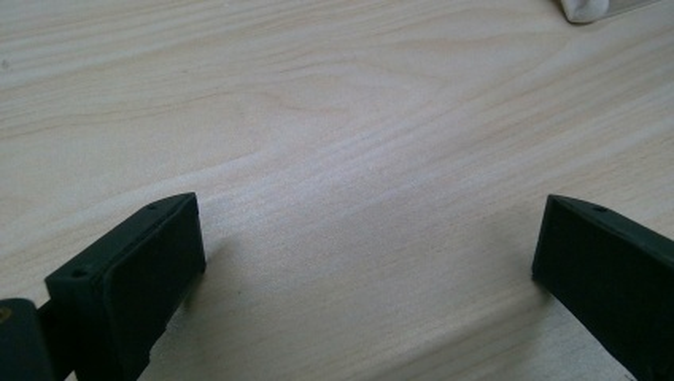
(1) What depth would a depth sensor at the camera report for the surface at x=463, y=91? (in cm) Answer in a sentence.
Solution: As far as I can tell, the surface at x=463, y=91 is 12.9 cm from the camera.
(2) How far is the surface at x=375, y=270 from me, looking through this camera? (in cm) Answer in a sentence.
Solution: In camera coordinates, the surface at x=375, y=270 has a depth of 10.2 cm.
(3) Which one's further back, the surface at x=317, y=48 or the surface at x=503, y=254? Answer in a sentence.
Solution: Between the surface at x=317, y=48 and the surface at x=503, y=254, the object deeper in the scene is the surface at x=317, y=48.
